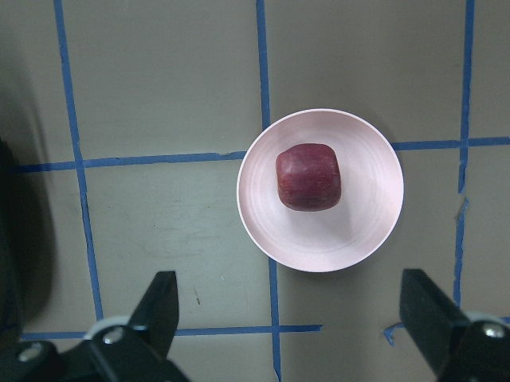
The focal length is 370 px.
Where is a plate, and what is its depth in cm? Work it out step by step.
Position in the image: (331, 239)
Edge pixels: (237, 190), (403, 190)
Size in pixels = 403 − 237 = 166 px
Real size ≈ 19.7 cm
Depth = focal length × real size ÷ size in pixels = 370 × 19.7 ÷ 166 = 43.9 cm
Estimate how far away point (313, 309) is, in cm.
49.9
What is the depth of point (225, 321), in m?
0.506
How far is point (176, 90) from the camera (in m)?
0.452
